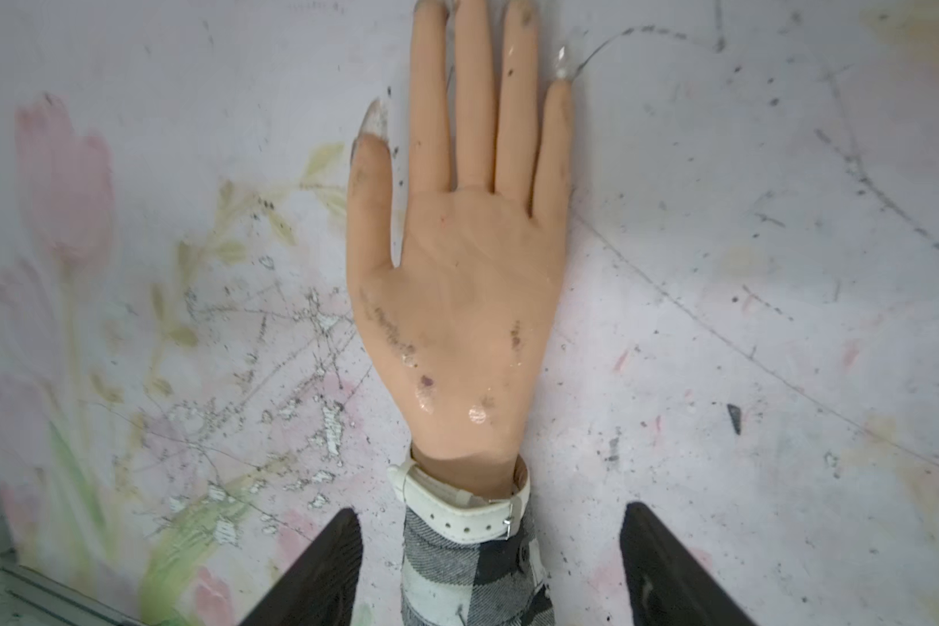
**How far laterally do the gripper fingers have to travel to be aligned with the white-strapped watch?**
left 0.7 centimetres

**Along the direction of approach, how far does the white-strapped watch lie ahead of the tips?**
approximately 3.8 centimetres

